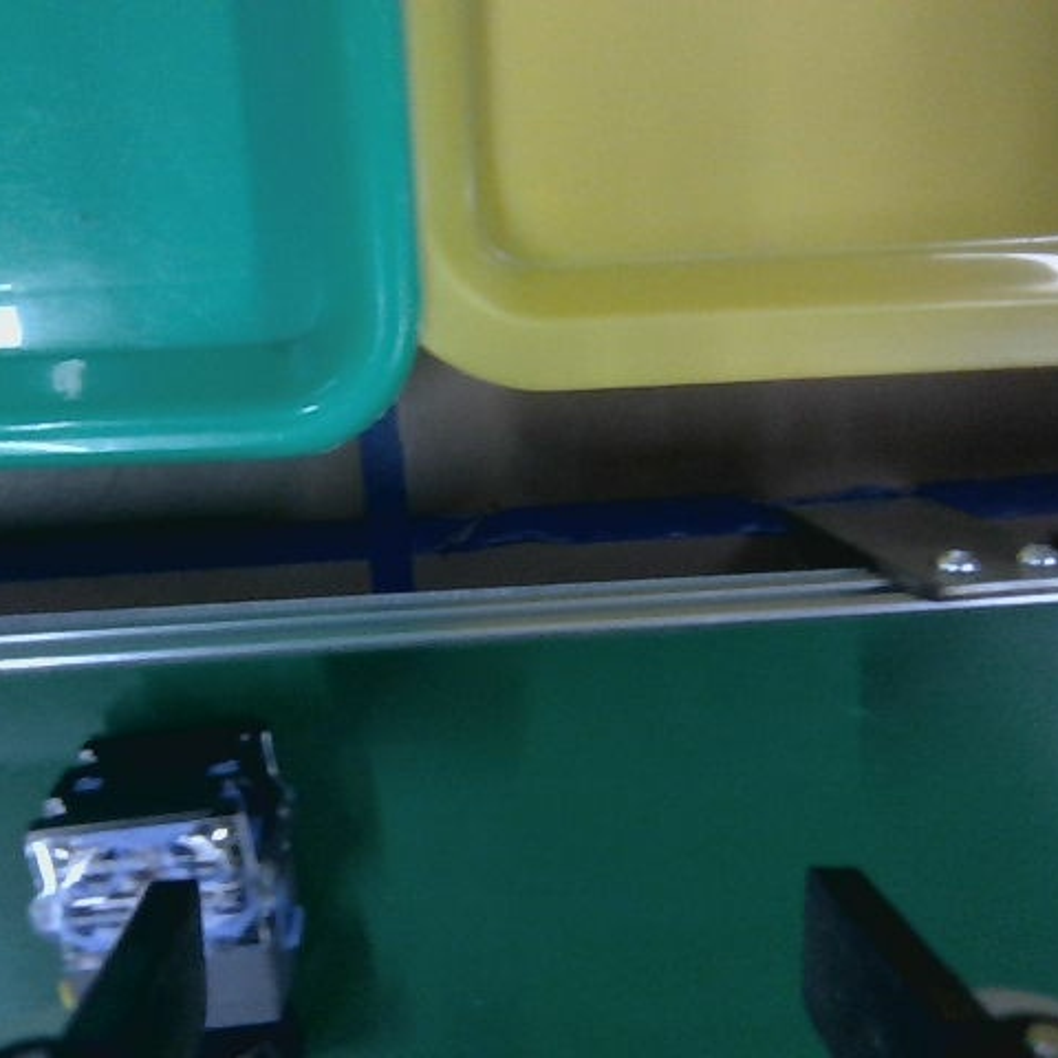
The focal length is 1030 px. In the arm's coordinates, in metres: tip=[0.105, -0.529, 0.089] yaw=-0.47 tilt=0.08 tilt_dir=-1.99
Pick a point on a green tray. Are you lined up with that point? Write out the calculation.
Green tray: at (31, 230)
Where the gripper would land: (485, 820)
Offset right in the image ≈ -0.092 m
Offset up in the image ≈ 0.110 m
Image right, in the arm's axes = (cos(yaw), sin(yaw)) = (cos(-0.47), sin(-0.47)) = (0.892, -0.453)
Image up, in the arm's axes = (-sin(yaw), cos(yaw)) = (0.453, 0.892)
Move = offset right · image right + offset up · image up = -0.092 · (0.892, -0.453) + 0.110 · (0.453, 0.892) = (-0.032, 0.140) m
New position = tip + move = (0.105, -0.529) + (-0.032, 0.140) = (0.073, -0.389) m
Distance to move = √((-0.032)² + 0.140²) = 0.144 m
Lined up (within 0.02 m)? 0.144 ≥ 0.02, so no
